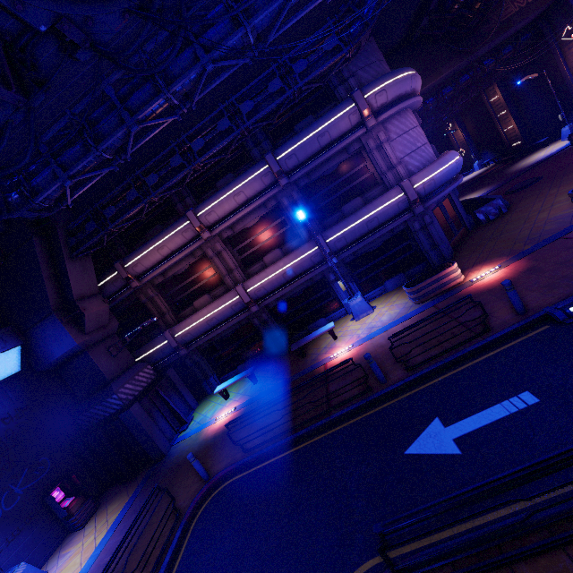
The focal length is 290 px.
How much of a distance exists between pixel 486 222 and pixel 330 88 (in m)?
11.5

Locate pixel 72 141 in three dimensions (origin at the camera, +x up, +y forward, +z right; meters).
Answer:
(4.19, 8.25, -6.15)

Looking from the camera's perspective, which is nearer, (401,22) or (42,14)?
(42,14)

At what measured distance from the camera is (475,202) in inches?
779

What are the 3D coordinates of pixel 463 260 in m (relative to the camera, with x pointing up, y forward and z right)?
(1.27, 13.81, 8.52)

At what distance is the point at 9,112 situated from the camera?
22.8ft

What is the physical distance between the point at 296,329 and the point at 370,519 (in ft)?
38.0

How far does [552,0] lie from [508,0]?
2.89 metres

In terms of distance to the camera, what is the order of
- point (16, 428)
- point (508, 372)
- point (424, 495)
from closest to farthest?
point (424, 495), point (508, 372), point (16, 428)

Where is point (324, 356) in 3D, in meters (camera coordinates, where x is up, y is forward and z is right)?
(-3.19, 13.02, 1.73)

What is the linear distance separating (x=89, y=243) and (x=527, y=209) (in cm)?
2163

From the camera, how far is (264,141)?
47.5ft

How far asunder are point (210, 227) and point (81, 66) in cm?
799

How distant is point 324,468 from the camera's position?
744 cm

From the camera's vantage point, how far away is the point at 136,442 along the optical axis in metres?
13.4

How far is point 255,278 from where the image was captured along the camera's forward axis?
50.4 feet

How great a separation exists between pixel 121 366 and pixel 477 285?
16846mm

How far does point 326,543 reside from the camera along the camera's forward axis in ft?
18.7

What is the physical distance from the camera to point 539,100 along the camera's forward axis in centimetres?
2558

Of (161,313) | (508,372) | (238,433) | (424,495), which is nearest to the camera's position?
(424,495)

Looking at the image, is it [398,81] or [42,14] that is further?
[398,81]

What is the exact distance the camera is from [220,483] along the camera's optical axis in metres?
9.38

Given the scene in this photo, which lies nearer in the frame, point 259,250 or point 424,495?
point 424,495
